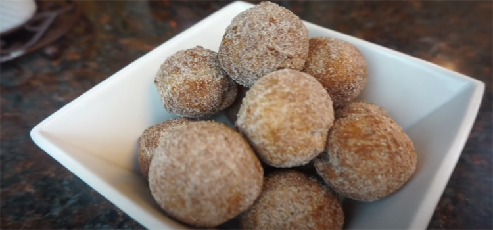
1. need distance the sugar-coated dough ball at 205,173 to pixel 266,124
2.8cm
2. Kindly provide the distance between pixel 277,87 and pixel 216,131.
2.7cm
3. Looking at this photo, what's the depth of the sugar-coated dough ball at 205,173?
16.8cm
4. Find the depth of pixel 286,56.
19.9cm
